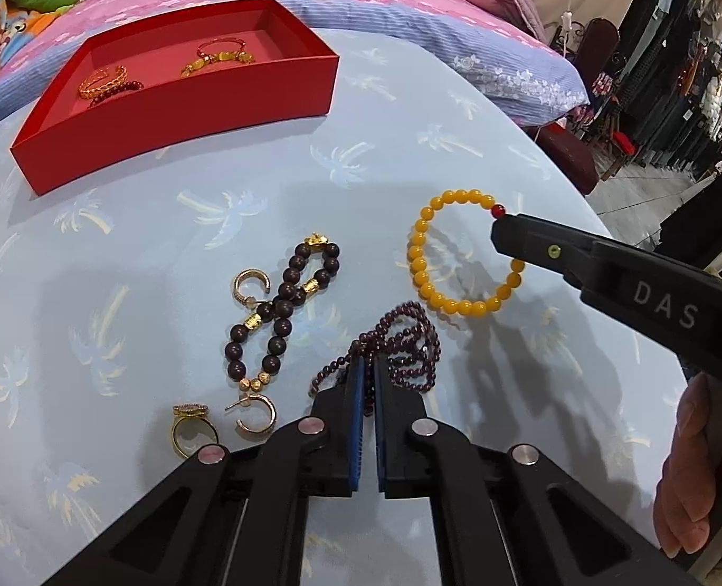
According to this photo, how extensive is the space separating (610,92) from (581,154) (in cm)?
41.7

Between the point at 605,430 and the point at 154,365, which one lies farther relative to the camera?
the point at 605,430

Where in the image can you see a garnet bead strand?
(410, 342)

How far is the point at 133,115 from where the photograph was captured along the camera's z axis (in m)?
0.14

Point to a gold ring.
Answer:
(191, 434)

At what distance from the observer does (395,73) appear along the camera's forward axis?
0.28 m

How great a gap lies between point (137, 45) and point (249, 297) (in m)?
0.38

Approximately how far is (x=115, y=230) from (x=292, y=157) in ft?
0.39

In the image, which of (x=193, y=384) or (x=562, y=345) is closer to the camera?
(x=193, y=384)

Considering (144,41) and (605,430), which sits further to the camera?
(144,41)

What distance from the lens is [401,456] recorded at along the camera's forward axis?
74mm

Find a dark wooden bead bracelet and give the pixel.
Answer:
(284, 310)

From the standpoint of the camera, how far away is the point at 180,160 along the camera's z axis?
173 mm

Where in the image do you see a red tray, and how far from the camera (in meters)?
[178, 115], 0.162 meters

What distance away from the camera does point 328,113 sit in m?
0.22

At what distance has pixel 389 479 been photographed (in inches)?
2.68

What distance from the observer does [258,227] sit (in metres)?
0.16

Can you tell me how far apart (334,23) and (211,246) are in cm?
41.6

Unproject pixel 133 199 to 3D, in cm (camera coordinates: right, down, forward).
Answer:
(-13.7, -5.4, 15.4)

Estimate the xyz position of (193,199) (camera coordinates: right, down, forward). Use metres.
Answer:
(-0.096, -0.052, 0.162)

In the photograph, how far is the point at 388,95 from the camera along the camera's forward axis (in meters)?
0.25
